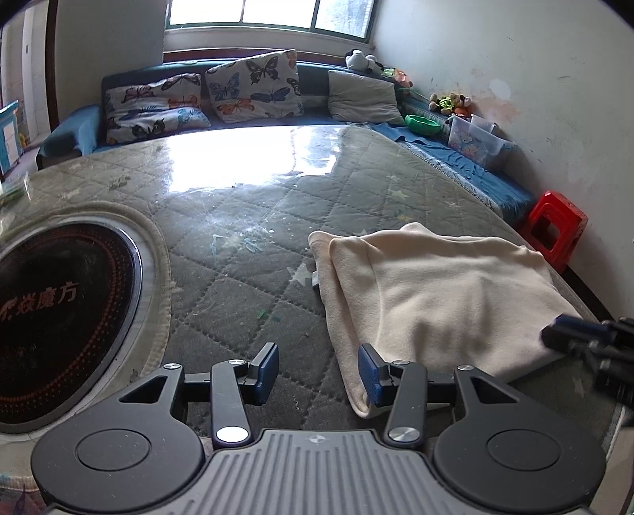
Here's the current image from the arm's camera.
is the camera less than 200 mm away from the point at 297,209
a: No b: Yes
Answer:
a
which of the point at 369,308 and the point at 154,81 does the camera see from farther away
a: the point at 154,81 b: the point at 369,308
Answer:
a
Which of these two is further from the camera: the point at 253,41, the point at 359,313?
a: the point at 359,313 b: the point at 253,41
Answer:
b
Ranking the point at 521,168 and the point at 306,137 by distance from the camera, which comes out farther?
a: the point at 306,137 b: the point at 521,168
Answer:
b
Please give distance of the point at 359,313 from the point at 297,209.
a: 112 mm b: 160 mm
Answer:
b
